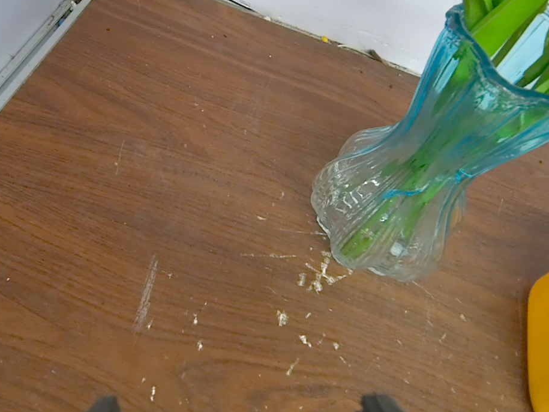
The spot at pixel (41, 45) appears at a camera distance of 16 inches.
The estimated distance from the spot at pixel (216, 404) to the spot at pixel (41, 45) is 15 inches.
Of the spot at pixel (148, 336) and the spot at pixel (247, 252), the one sitting further away is the spot at pixel (247, 252).
The distance from the camera to the spot at pixel (133, 229) is 12 inches.
